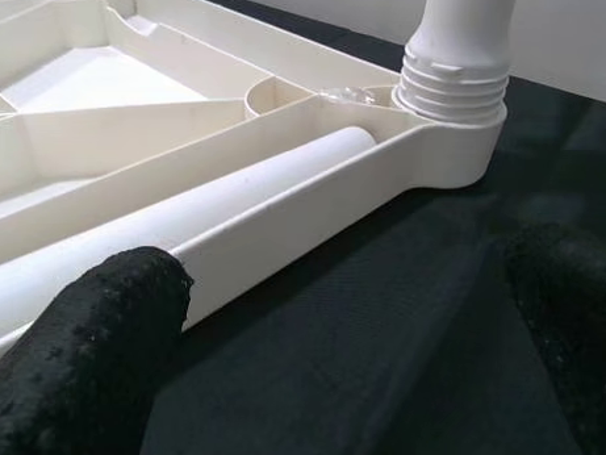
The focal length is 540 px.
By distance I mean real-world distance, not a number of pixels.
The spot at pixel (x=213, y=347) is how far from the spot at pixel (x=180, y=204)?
5.7 centimeters
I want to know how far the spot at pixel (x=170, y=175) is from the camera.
23.3 centimeters
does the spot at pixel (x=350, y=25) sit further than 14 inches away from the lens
Yes
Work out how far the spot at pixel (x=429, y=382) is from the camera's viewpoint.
18.9 centimeters
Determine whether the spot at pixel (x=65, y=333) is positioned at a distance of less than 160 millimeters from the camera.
Yes
